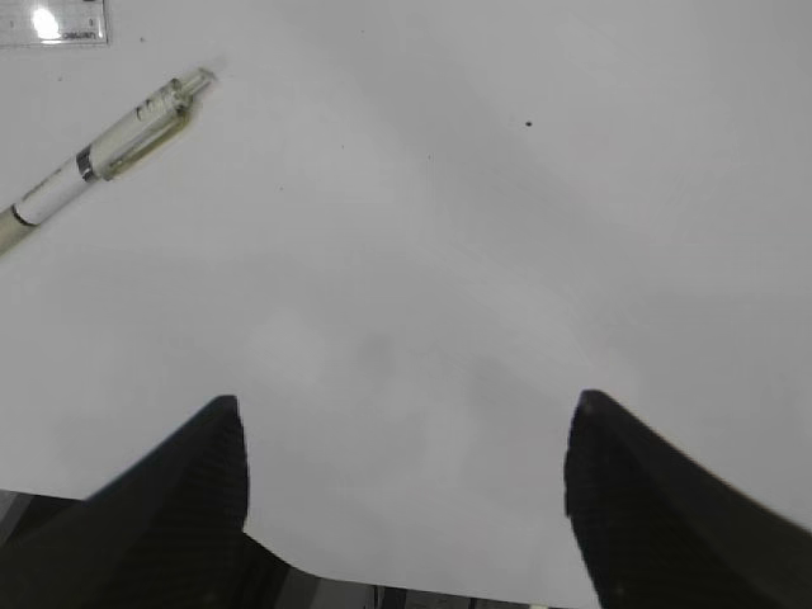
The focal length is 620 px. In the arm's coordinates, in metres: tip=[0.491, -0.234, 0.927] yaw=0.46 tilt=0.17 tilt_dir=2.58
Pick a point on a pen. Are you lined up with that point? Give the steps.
Pen: at (161, 114)
Where the gripper would land: (426, 249)
Gap right in the picture ≈ -0.101 m
Gap up in the picture ≈ 0.052 m
Picture right, in the arm's axes = (cos(yaw), sin(yaw)) = (cos(0.46), sin(0.46)) = (0.896, 0.444)
Picture up, in the arm's axes = (-sin(yaw), cos(yaw)) = (-0.444, 0.896)
Move = gap right × picture right + gap up × picture up = -0.101 × (0.896, 0.444) + 0.052 × (-0.444, 0.896) = (-0.114, 0.002) m
Goal = tip + move = (0.491, -0.234) + (-0.114, 0.002) = (0.377, -0.232) m
Length of the move = √((-0.114)² + 0.002²) = 0.114 m
Lined up (within 0.02 m)? 0.114 ≥ 0.02, so no
